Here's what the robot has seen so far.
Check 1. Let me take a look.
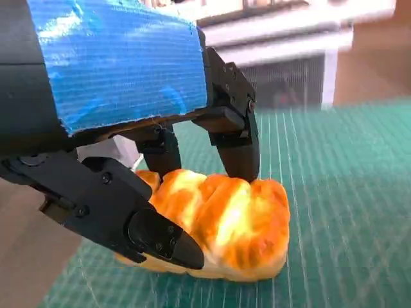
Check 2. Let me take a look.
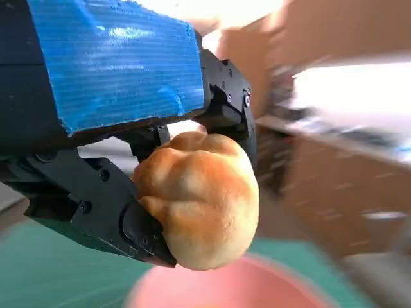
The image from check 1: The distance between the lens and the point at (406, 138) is 24 cm.
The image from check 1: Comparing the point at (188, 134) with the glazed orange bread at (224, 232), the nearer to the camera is the glazed orange bread at (224, 232).
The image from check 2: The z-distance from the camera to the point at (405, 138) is 178 cm.
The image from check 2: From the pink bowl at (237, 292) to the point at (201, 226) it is 23 cm.
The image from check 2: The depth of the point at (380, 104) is 195 cm.
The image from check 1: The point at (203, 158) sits 28 cm from the camera.
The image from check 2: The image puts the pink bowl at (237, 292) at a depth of 29 cm.
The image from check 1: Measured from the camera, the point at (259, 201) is 15 cm away.
